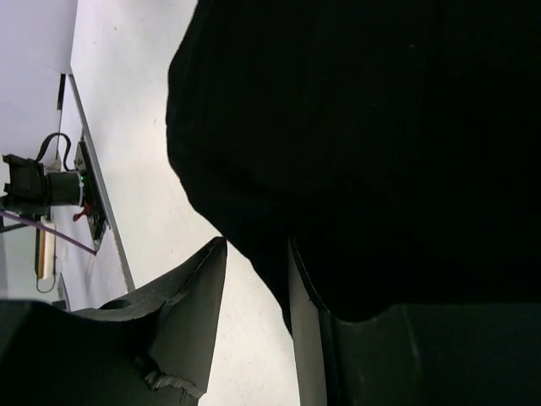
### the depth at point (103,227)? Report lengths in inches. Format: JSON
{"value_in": 22.2}

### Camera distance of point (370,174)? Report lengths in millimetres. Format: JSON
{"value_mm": 131}

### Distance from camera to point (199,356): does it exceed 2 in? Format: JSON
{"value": true}

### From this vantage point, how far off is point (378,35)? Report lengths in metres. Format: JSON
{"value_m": 0.125}

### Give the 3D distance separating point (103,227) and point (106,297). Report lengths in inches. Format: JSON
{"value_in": 4.7}

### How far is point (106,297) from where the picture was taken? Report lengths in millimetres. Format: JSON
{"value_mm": 562}

